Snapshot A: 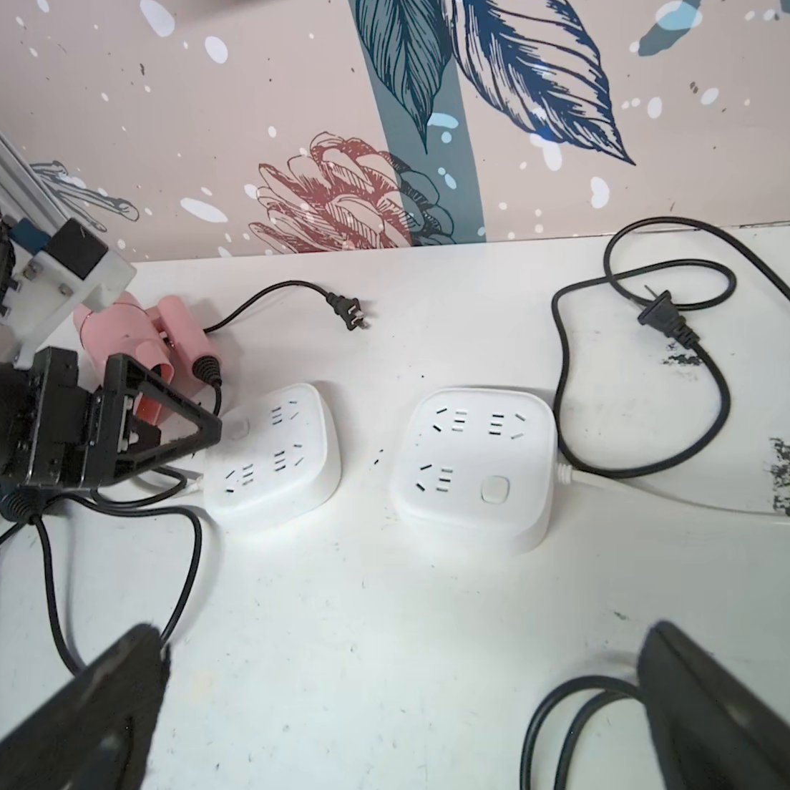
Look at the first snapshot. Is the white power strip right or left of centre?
left
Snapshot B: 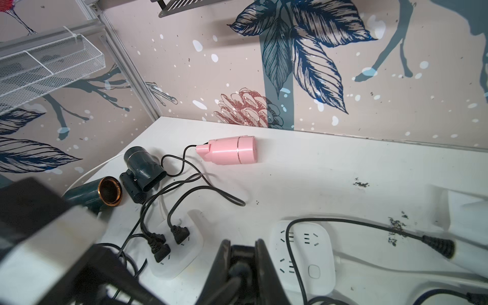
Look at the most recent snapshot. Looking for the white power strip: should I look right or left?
left
